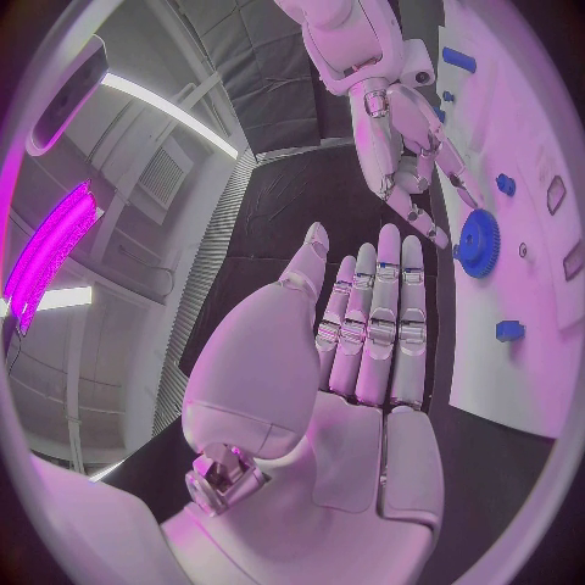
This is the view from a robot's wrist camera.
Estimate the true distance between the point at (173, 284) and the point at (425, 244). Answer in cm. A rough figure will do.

198 centimetres.

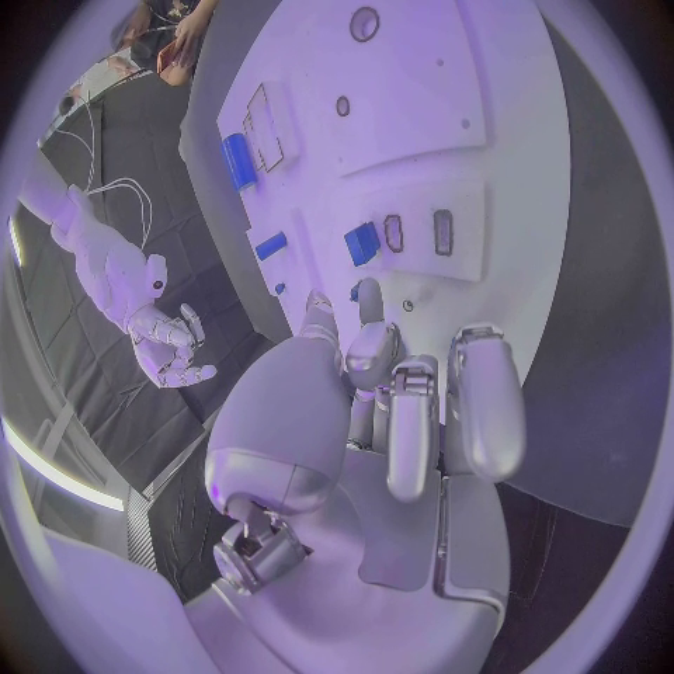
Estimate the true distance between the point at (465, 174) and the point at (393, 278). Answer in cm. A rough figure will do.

9 centimetres.

